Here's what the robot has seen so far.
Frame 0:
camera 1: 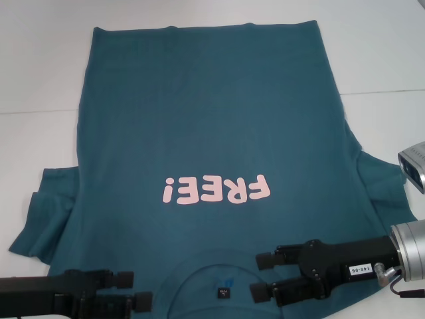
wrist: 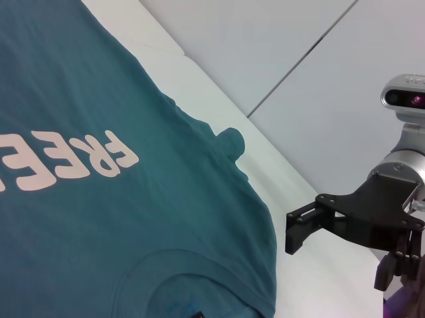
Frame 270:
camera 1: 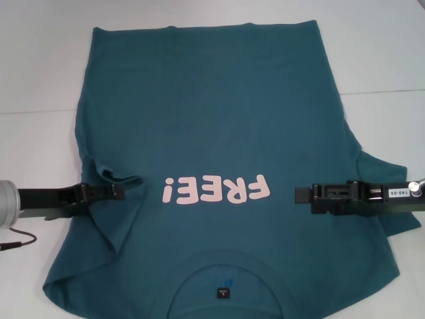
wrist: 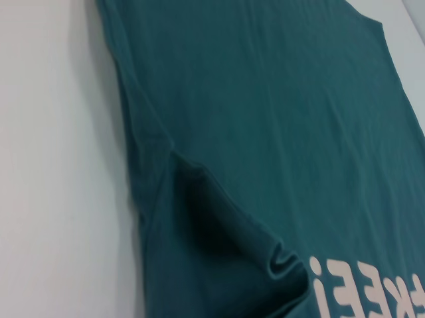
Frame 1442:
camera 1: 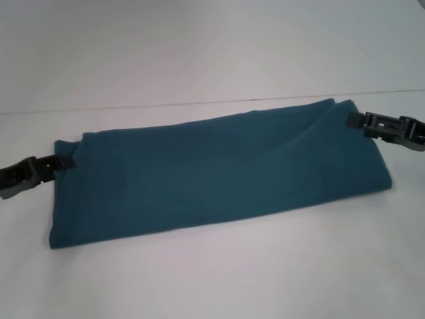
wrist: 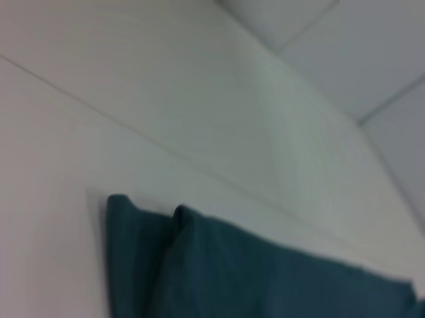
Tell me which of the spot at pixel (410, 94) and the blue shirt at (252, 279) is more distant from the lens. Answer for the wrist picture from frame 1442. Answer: spot at pixel (410, 94)
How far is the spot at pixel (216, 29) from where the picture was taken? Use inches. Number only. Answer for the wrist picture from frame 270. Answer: 14.1
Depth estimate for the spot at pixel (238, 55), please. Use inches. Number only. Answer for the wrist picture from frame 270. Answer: 14.3
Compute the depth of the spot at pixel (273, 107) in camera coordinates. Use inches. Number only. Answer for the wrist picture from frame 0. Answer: 33.4
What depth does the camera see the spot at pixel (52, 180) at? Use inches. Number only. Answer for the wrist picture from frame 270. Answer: 7.7
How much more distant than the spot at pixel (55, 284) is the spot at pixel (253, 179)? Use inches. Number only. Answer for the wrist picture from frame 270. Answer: 4.5
